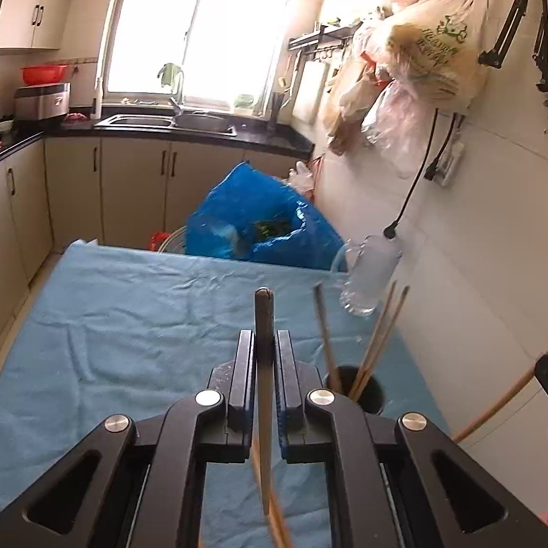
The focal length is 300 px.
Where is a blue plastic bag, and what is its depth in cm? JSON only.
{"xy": [223, 228], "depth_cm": 84.2}
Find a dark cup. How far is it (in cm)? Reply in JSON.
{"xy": [373, 400], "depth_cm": 32.2}
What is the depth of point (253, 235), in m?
0.92
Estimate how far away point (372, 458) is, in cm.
5.4
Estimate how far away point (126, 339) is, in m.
0.41
